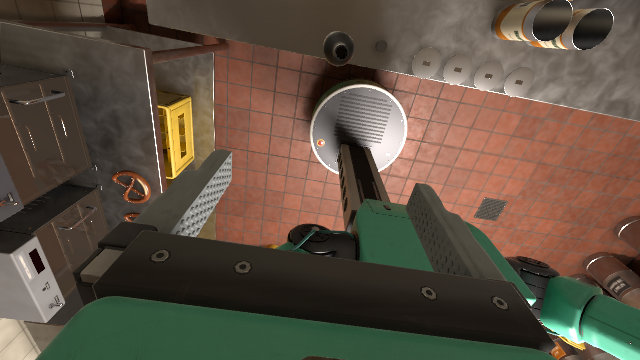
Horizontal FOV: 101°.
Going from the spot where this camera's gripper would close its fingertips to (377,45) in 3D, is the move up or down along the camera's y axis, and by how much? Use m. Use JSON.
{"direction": "up", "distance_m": 0.383}

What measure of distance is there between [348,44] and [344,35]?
0.02 meters

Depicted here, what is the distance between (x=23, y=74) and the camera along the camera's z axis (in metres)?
0.77

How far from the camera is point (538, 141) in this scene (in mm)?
1869

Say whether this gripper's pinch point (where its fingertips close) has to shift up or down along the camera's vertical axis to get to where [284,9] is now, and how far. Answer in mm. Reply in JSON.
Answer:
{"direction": "up", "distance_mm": 477}

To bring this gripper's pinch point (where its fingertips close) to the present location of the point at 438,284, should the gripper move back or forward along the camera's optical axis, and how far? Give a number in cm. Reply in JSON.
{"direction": "back", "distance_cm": 8.8}

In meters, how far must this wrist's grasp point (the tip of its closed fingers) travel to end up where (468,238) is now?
0.08

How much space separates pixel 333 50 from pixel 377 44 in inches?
9.97

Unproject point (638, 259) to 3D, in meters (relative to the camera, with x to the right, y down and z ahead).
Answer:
(2.802, 0.700, 2.357)

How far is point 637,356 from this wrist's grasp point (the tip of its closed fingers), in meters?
0.63

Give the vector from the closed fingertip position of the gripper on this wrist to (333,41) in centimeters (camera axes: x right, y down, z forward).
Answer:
(2.8, -31.0, 43.3)

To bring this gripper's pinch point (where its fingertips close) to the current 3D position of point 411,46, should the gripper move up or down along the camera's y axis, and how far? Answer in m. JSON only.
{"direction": "up", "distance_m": 0.394}

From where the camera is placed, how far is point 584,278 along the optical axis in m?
2.44

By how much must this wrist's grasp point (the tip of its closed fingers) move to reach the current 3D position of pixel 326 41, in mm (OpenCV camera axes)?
(13, -317, 447)

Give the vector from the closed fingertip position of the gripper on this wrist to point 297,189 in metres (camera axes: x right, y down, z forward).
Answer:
(-0.177, 0.073, 1.920)

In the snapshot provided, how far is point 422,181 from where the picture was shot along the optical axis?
6.681 feet

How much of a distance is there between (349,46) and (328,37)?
5.3 cm

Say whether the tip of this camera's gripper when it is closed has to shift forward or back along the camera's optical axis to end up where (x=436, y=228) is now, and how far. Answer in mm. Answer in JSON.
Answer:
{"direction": "back", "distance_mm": 33}

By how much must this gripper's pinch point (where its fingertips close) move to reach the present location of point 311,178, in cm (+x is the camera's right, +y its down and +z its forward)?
(-6.7, -1.2, 187.1)

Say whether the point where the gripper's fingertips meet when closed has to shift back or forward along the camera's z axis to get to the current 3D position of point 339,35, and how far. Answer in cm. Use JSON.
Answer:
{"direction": "forward", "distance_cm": 43.4}
